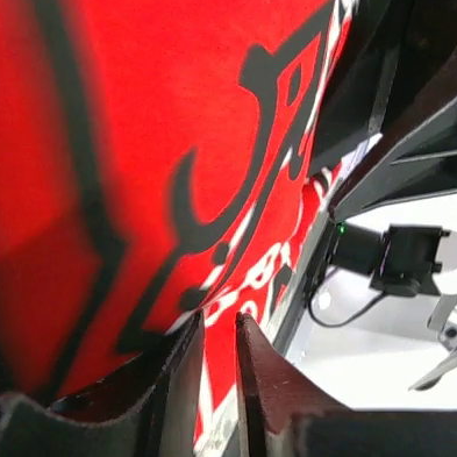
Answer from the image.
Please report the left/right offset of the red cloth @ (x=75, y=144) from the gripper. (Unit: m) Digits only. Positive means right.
-0.021
